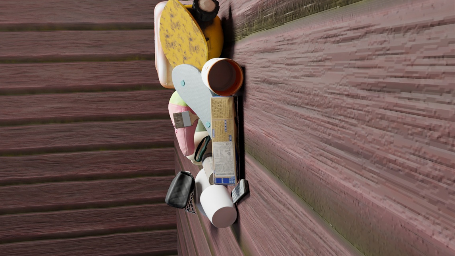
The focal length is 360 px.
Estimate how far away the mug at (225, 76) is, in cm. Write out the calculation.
Edges: (201, 76), (243, 76)
Real size ≈ 9.7 cm
Size in the image = 243 - 201 = 42 px
Distance from the camera = focal length * real size / size in the image = 360 * 9.7 / 42 = 83.1 cm
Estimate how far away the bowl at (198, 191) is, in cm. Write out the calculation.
Edges: (202, 169), (200, 212)
Real size ≈ 15.1 cm
Size in the image = sqrt((202 - 200)^2 + (212 - 169)^2) = 43 px
Distance from the camera = focal length * real size / size in the image = 360 * 15.1 / 43 = 126.4 cm
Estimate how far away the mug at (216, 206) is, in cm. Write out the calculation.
Edges: (209, 186), (229, 226)
Real size ≈ 11.8 cm
Size in the image = sqrt((229 - 209)^2 + (226 - 186)^2) = 45 px
Distance from the camera = focal length * real size / size in the image = 360 * 11.8 / 45 = 94.4 cm
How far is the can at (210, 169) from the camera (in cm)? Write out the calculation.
Edges: (205, 153), (213, 184)
Real size ≈ 9.6 cm
Size in the image = sqrt((213 - 205)^2 + (184 - 153)^2) = 32 px
Distance from the camera = focal length * real size / size in the image = 360 * 9.6 / 32 = 108.0 cm
